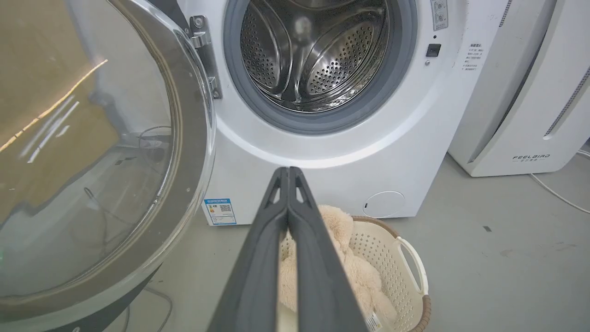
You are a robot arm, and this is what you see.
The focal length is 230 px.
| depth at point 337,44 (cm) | 72.6 |
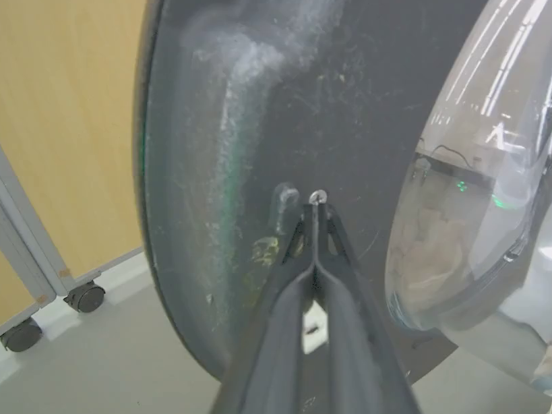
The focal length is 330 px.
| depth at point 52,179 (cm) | 64.9 |
